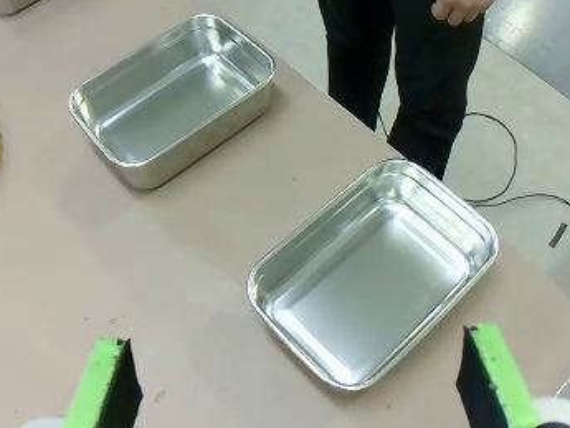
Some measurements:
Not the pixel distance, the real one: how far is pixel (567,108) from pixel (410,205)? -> 146.1 cm
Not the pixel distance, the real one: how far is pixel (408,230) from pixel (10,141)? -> 42.3 cm
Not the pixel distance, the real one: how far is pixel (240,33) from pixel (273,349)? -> 31.4 cm
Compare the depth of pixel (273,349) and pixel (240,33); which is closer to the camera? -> pixel (273,349)
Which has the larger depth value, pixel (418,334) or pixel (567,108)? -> pixel (567,108)
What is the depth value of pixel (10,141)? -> 59.7 cm
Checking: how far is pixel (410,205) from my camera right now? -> 52.1 cm
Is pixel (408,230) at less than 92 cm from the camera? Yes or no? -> yes
